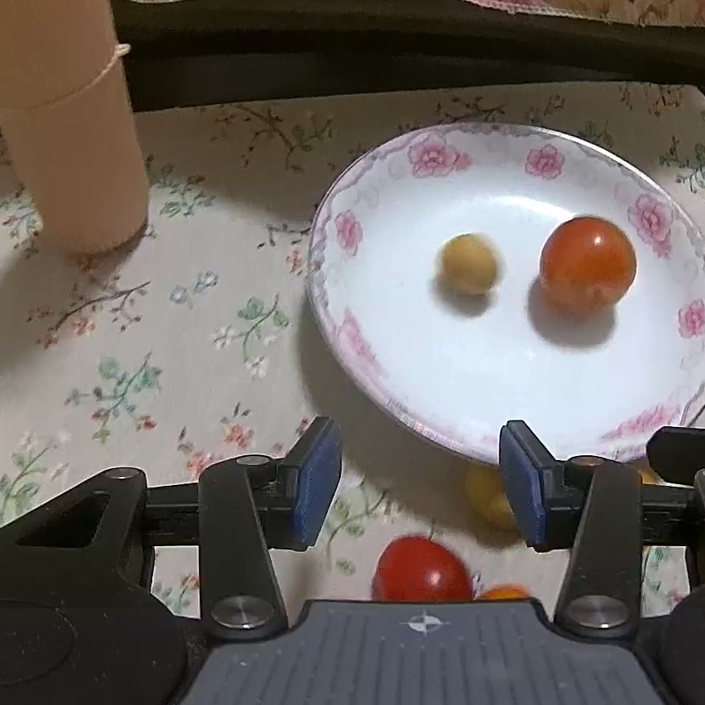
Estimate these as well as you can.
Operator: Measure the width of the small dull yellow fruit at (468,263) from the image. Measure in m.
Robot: 0.026
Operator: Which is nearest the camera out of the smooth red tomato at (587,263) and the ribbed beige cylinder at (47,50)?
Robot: ribbed beige cylinder
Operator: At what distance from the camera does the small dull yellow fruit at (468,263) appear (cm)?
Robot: 25.8
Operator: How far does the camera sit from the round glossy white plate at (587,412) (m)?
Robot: 0.233
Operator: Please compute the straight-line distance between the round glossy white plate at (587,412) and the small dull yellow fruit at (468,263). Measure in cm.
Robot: 8.0
